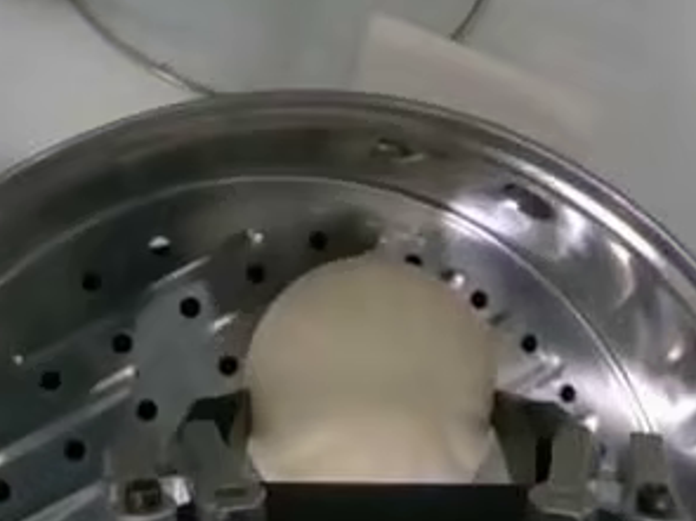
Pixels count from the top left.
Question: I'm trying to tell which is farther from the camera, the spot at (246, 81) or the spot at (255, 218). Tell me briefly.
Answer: Looks like the spot at (246, 81).

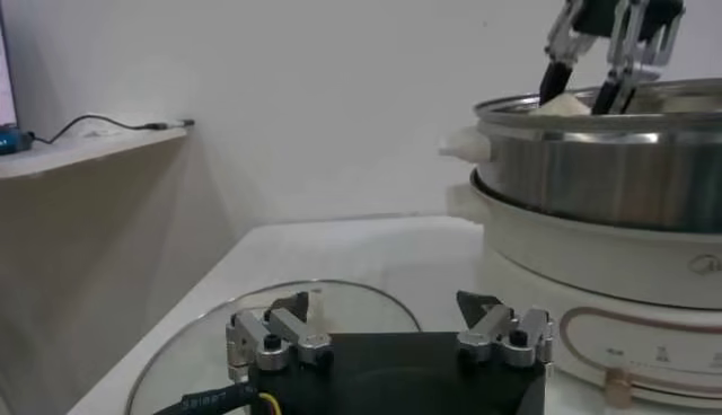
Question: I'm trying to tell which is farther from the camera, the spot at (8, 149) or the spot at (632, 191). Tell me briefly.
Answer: Looks like the spot at (8, 149).

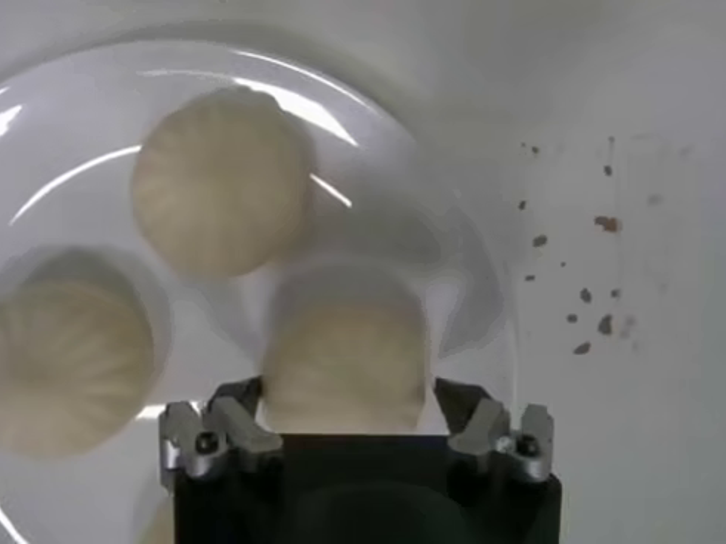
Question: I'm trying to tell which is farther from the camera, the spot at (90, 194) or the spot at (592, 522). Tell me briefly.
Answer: Looks like the spot at (592, 522).

